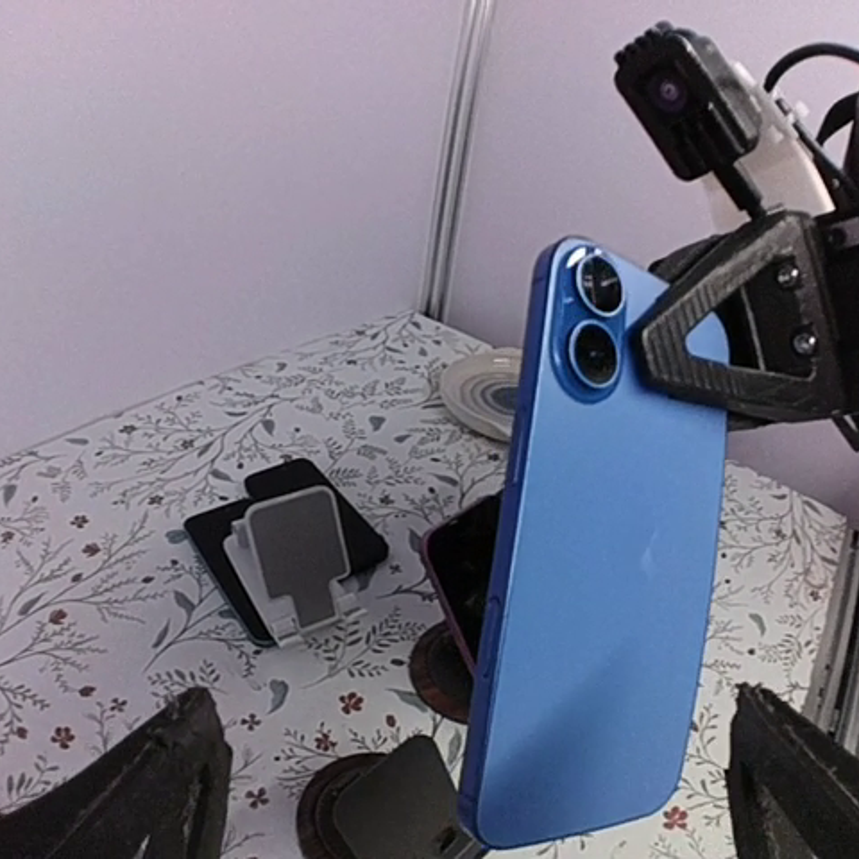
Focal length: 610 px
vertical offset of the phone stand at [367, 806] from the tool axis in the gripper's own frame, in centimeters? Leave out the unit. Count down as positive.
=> 18.2
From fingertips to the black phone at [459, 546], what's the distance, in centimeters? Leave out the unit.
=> 26.0
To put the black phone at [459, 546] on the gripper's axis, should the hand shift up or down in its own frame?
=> down
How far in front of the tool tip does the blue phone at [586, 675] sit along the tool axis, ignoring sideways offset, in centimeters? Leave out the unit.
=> 3.1
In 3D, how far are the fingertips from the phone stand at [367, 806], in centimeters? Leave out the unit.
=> 20.6
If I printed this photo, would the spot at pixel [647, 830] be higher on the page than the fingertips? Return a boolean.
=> False
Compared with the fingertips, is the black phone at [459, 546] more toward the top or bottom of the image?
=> Top
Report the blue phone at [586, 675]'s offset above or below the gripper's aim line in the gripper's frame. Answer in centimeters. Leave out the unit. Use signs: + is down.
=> 2.2
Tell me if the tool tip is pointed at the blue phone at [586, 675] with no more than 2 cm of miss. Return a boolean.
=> False
